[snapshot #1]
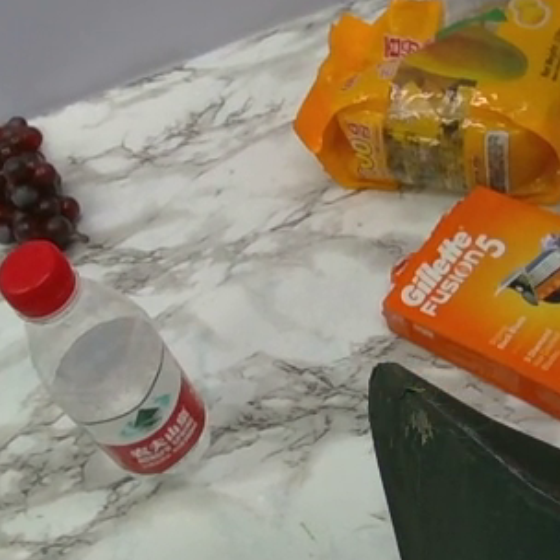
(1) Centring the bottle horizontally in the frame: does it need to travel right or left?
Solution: Right
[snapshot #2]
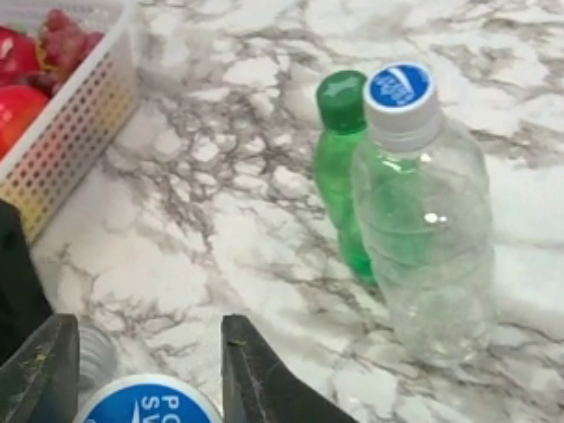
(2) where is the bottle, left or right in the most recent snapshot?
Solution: Right
